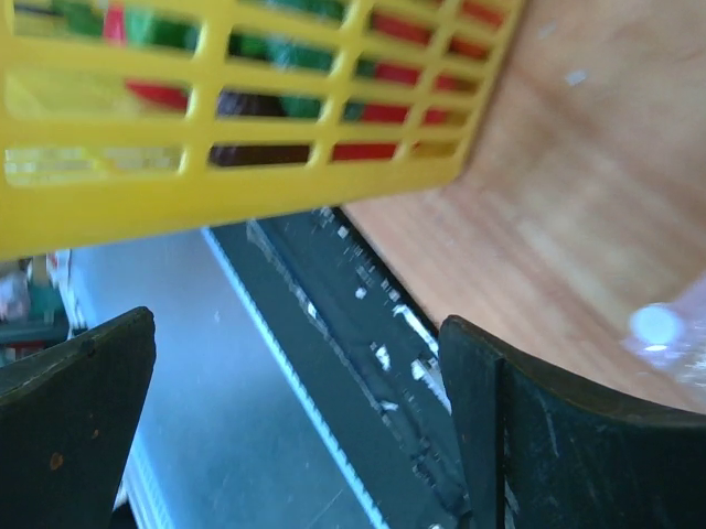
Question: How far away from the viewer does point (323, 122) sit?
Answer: 0.167 m

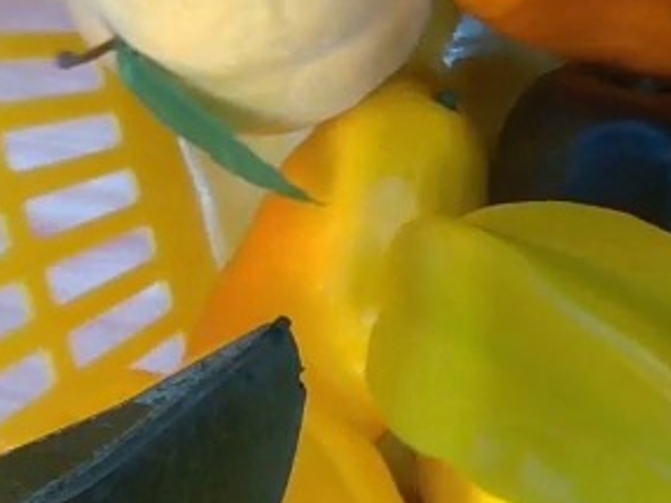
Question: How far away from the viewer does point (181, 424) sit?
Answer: 0.112 m

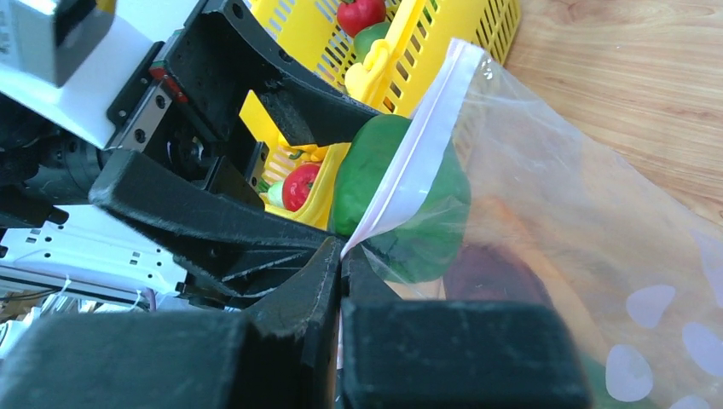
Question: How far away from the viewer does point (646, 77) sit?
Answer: 0.388 m

